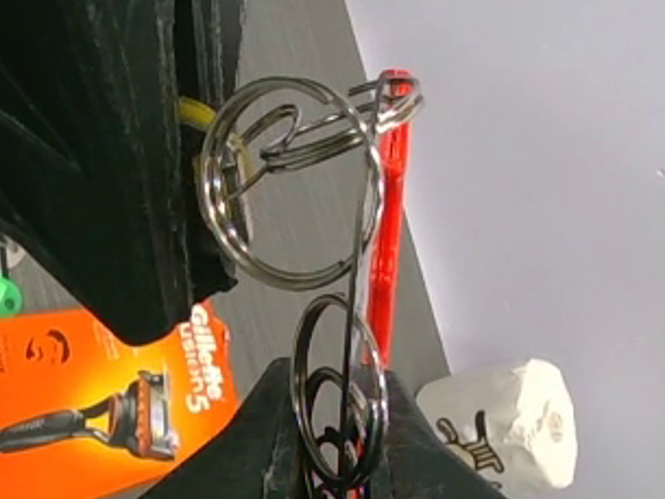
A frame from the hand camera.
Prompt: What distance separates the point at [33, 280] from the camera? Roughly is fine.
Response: 18 in

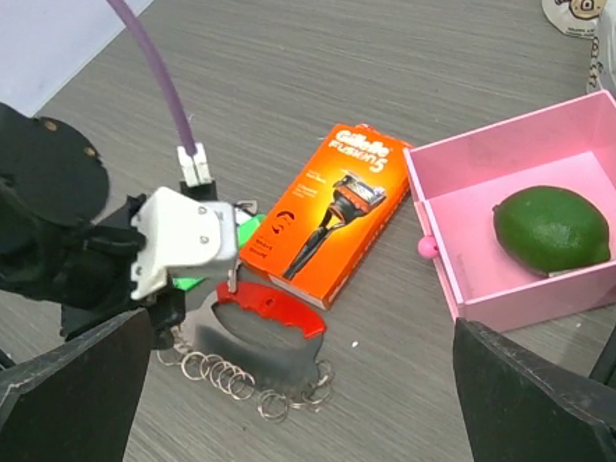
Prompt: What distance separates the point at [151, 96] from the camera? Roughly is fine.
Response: 28 in

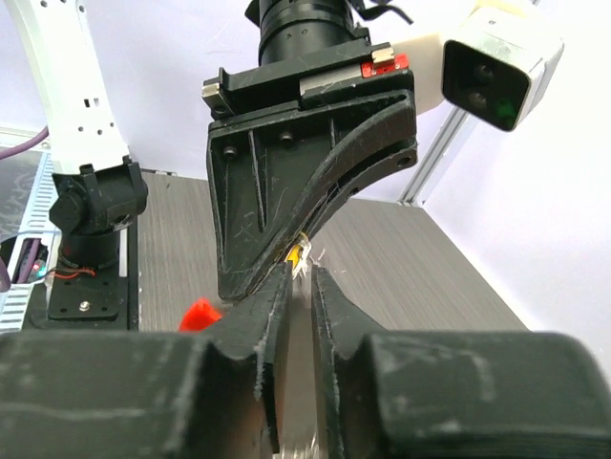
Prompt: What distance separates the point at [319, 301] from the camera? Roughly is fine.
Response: 4 in

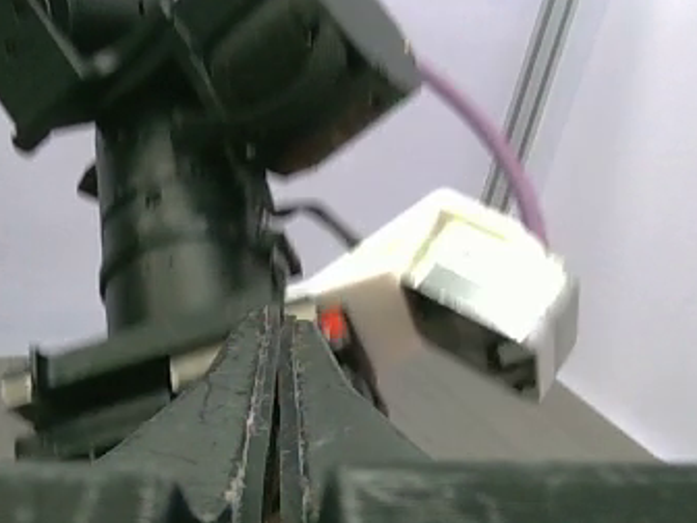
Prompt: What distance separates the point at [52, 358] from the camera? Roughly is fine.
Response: 9 in

